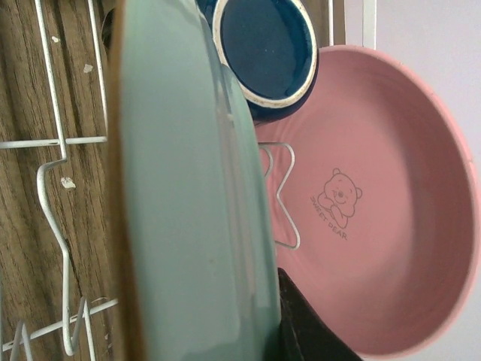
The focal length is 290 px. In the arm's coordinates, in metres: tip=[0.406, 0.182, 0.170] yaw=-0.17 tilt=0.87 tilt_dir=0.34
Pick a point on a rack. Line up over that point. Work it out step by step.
Rack: at (22, 338)
Spot straight below the gripper: (86, 222)
Gap right in the image ≈ -0.037 m
Gap up in the image ≈ -0.067 m
Image right, in the arm's axes = (cos(yaw), sin(yaw)) = (cos(-0.17), sin(-0.17)) = (0.986, -0.169)
Image up, in the arm's axes = (-sin(yaw), cos(yaw)) = (0.169, 0.986)
Move = gap right × image right + gap up × image up = -0.037 × (0.986, -0.169) + (-0.067) × (0.169, 0.986) = (-0.048, -0.060) m
New position = tip + move = (0.406, 0.182) + (-0.048, -0.060) = (0.358, 0.122) m
Distance to move = √((-0.048)² + (-0.060)²) = 0.077 m
Lined up to begin with (within 0.02 m)? 0.077 ≥ 0.02, so no
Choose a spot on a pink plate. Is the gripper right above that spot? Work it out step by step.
Pink plate: at (379, 197)
Spot straight below the gripper: (86, 222)
Gap right in the image ≈ 0.135 m
Gap up in the image ≈ 0.019 m
Image right, in the arm's axes = (cos(yaw), sin(yaw)) = (cos(-0.17), sin(-0.17)) = (0.986, -0.169)
Image up, in the arm's axes = (-sin(yaw), cos(yaw)) = (0.169, 0.986)
Move = gap right × image right + gap up × image up = 0.135 × (0.986, -0.169) + 0.019 × (0.169, 0.986) = (0.136, -0.004) m
New position = tip + move = (0.406, 0.182) + (0.136, -0.004) = (0.542, 0.178) m
Distance to move = √(0.136² + (-0.004)²) = 0.136 m
Lined up (within 0.02 m)? 0.136 ≥ 0.02, so no
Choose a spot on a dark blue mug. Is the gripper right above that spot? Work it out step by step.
Dark blue mug: at (264, 37)
Spot straight below the gripper: (86, 222)
Gap right in the image ≈ 0.060 m
Gap up in the image ≈ 0.110 m
Image right, in the arm's axes = (cos(yaw), sin(yaw)) = (cos(-0.17), sin(-0.17)) = (0.986, -0.169)
Image up, in the arm's axes = (-sin(yaw), cos(yaw)) = (0.169, 0.986)
Move = gap right × image right + gap up × image up = 0.060 × (0.986, -0.169) + 0.110 × (0.169, 0.986) = (0.078, 0.098) m
New position = tip + move = (0.406, 0.182) + (0.078, 0.098) = (0.484, 0.280) m
Distance to move = √(0.078² + 0.098²) = 0.125 m
Lined up (within 0.02 m)? 0.125 ≥ 0.02, so no
